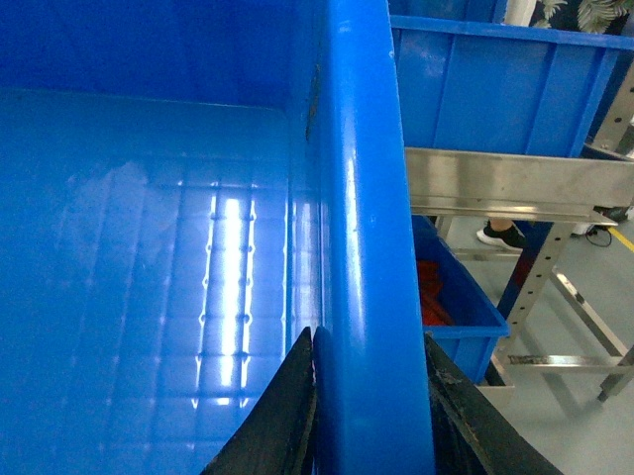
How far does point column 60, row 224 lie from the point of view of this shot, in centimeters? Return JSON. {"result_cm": 23.7}
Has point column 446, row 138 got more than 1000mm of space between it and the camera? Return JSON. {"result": false}
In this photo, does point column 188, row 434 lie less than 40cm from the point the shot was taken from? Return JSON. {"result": true}
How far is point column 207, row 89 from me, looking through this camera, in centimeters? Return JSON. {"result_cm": 26.0}
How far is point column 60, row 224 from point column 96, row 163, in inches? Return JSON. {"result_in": 1.7}
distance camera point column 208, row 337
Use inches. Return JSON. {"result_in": 8.8}
